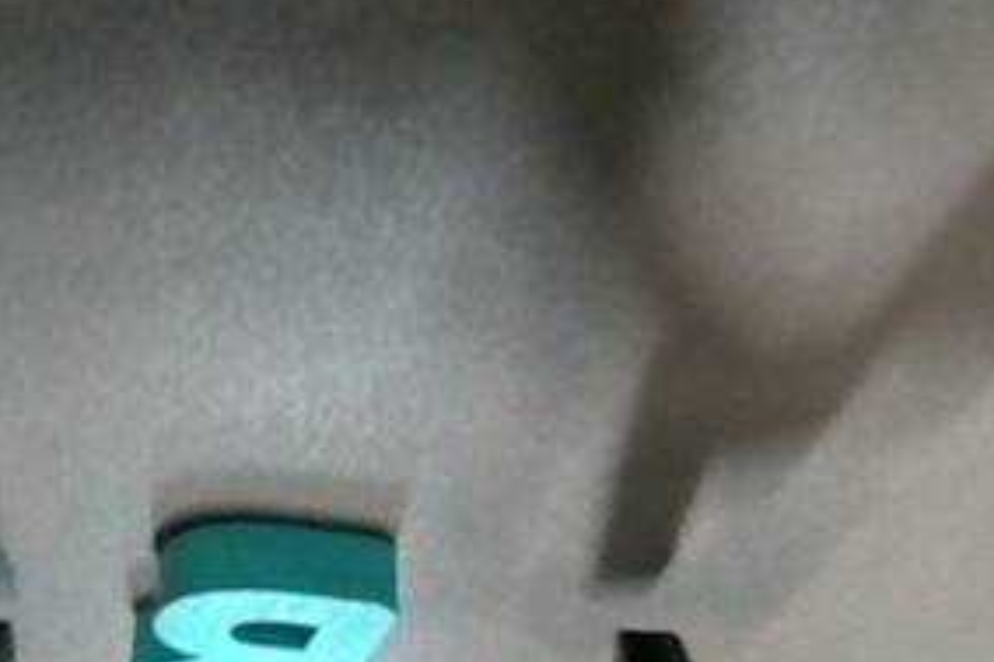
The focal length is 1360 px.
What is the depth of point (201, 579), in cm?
13.9
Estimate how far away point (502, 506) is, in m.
0.139
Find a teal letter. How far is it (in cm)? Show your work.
Pixel: (285, 607)
Edges: (156, 600), (393, 626)
Size in the image = sqrt((393 - 156)^2 + (626 - 600)^2) = 238 px
Actual size: about 2.5 cm
Depth = focal length * actual size / size in the image = 1360 * 2.5 / 238 = 14.3 cm
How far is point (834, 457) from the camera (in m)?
0.131
